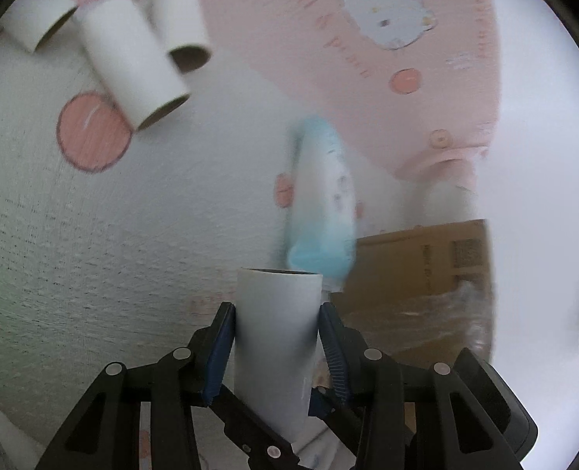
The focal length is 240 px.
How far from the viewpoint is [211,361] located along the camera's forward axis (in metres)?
0.07

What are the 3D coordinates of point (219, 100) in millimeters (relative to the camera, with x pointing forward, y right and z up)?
(183, -61, 121)

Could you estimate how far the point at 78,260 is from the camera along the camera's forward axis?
90 millimetres

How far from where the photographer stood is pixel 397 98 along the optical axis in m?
0.38

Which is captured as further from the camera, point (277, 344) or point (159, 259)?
point (159, 259)

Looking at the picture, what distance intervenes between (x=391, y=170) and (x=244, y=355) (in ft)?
1.84

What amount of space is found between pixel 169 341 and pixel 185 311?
2.3 cm

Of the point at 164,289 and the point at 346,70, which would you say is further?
the point at 346,70

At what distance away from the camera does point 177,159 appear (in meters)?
0.15

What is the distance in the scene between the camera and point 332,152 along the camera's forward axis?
24.5 centimetres

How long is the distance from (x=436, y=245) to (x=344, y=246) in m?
0.10

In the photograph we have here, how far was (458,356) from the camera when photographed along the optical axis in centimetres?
15.9

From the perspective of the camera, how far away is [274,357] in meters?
0.10

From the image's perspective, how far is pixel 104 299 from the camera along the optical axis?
3.90 inches

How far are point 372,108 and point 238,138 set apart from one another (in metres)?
0.32

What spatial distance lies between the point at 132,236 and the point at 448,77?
1.836ft

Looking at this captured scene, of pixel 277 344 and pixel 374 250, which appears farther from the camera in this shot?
pixel 374 250

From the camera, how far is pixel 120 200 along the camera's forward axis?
4.47 inches

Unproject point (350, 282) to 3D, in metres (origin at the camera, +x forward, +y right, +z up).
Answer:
(0.271, 0.071, -0.055)

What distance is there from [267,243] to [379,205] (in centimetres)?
35.9

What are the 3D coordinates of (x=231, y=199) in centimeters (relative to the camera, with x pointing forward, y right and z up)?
(18.5, -4.6, 2.9)

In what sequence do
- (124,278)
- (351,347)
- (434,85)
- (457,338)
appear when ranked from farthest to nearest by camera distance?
1. (434,85)
2. (457,338)
3. (124,278)
4. (351,347)

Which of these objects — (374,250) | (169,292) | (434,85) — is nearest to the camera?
(169,292)
